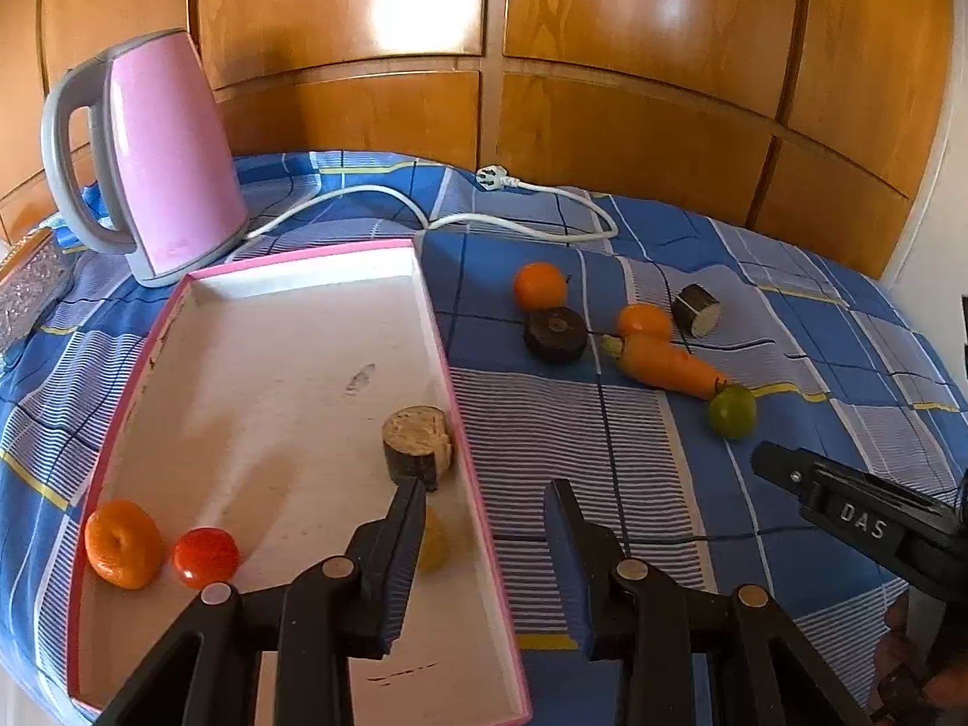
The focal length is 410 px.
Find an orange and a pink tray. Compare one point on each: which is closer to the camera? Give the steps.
Orange: pixel (539, 286), depth ≈ 26.5 cm
Pink tray: pixel (244, 426), depth ≈ 19.7 cm
Compare the depths: 19.7 < 26.5
Answer: pink tray
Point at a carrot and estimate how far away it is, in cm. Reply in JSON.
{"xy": [647, 359], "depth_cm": 23.4}
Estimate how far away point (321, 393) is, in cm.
21.8
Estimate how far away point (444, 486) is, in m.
0.181
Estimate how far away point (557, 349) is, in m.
0.241
